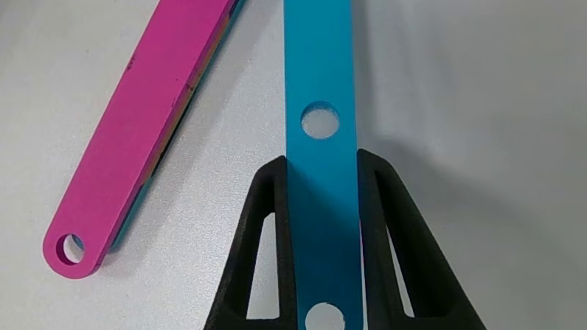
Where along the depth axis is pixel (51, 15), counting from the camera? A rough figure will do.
Looks like 0.16 m.
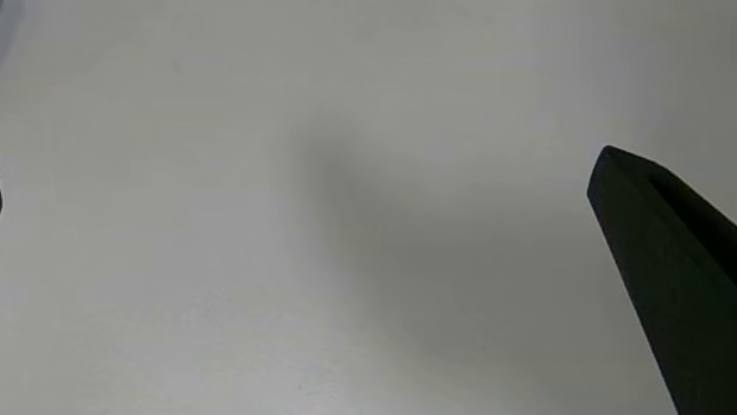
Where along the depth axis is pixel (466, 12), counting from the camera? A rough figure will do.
Looks like 0.24 m.
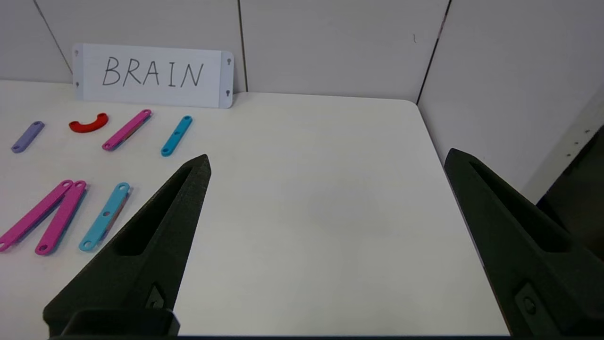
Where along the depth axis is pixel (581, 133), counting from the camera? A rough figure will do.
Looks like 0.29 m.
